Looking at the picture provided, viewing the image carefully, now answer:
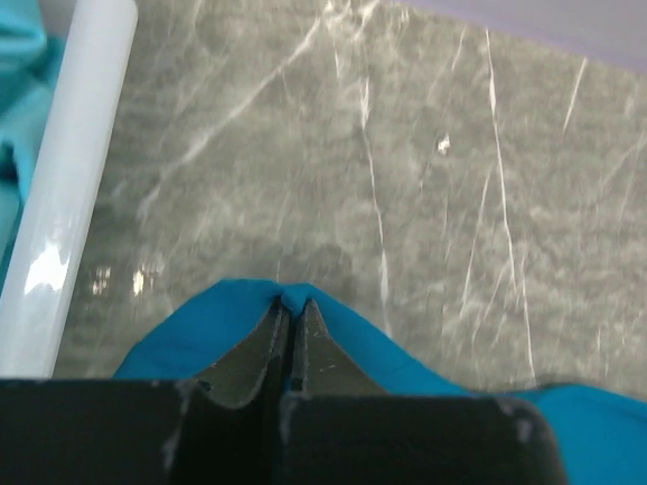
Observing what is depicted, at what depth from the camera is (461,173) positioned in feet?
0.976

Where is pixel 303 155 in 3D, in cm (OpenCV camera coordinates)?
(-1.2, -5.2, 26.2)

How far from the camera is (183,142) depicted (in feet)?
0.788

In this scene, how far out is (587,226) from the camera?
1.081ft

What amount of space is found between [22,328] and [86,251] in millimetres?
108

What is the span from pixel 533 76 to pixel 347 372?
31.9 cm

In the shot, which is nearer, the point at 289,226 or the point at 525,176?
the point at 289,226

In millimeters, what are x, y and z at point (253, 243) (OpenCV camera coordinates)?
(-40, 1, 248)

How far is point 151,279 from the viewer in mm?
228

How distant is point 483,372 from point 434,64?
208mm

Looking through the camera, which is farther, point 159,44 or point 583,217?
point 583,217

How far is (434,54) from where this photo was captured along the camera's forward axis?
29.9cm

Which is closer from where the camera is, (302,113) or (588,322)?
(302,113)

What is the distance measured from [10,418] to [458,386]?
284 mm

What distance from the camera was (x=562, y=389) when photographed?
11.98 inches

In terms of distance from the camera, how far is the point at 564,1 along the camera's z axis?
0.295 metres

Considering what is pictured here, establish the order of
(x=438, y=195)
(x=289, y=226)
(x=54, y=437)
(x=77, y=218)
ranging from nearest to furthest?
(x=54, y=437), (x=77, y=218), (x=289, y=226), (x=438, y=195)

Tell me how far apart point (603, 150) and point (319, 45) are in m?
0.235

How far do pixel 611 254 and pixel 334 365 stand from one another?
0.330m

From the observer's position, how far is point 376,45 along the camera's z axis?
0.285m

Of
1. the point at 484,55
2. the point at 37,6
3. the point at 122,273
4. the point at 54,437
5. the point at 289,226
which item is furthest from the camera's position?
the point at 484,55

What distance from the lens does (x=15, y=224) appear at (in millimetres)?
131

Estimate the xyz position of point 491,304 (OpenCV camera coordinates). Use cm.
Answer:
(11.4, 4.2, 29.6)
